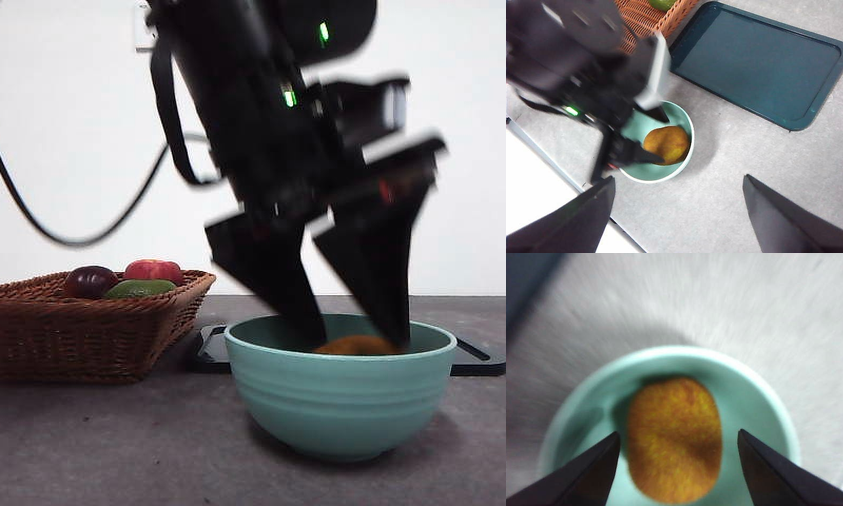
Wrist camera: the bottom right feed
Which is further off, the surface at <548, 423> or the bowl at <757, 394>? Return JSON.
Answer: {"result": "surface at <548, 423>"}
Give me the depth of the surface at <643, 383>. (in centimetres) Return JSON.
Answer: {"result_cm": 14.5}
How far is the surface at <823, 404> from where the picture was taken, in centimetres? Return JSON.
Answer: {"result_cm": 18.8}
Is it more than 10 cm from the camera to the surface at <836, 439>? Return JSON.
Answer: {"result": true}
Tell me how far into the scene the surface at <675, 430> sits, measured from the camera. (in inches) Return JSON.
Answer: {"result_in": 5.1}
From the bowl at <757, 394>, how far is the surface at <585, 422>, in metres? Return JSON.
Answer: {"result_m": 0.094}
